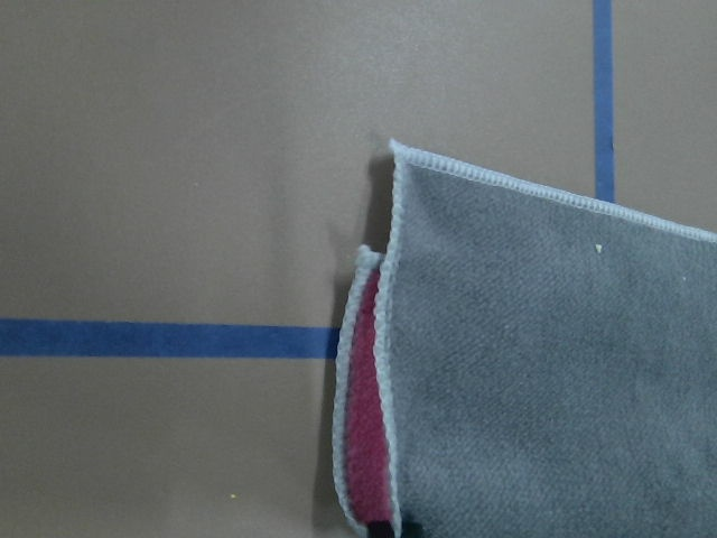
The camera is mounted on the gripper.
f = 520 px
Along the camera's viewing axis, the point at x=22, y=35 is 14.6 cm out.
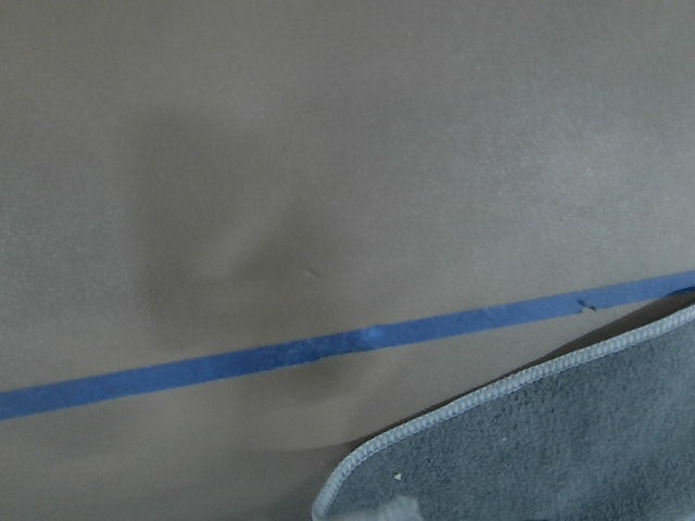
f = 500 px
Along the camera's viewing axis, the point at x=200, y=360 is 16.0 cm out.
